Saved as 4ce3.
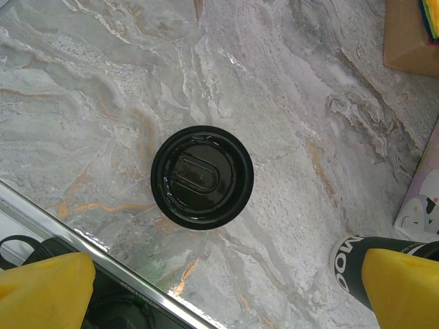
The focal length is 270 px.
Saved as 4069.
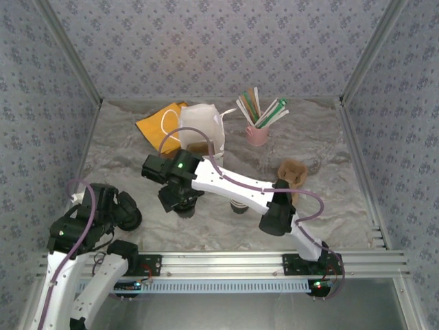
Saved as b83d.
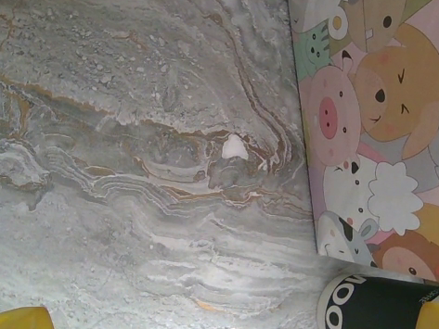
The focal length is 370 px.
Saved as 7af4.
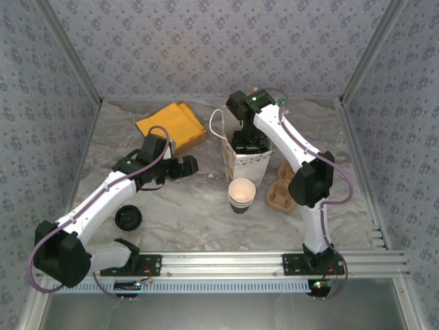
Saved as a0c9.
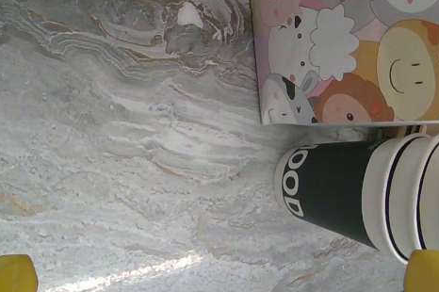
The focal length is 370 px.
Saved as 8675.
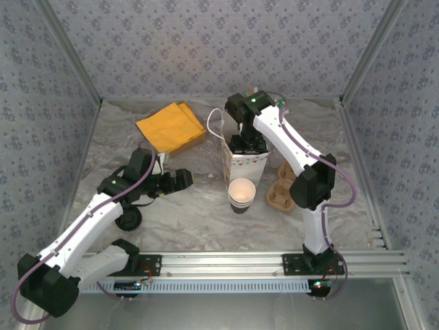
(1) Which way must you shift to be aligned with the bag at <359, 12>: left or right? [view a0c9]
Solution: right
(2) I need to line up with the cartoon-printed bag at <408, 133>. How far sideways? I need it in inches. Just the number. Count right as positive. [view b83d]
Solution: +3.8
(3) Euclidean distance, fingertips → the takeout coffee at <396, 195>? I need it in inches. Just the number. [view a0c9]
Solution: 6.5
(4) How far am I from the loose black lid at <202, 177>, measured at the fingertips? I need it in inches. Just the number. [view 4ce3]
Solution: 6.3
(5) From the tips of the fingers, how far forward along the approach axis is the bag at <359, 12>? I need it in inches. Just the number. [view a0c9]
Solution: 6.1
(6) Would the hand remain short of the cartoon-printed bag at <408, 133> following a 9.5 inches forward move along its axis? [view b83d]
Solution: No
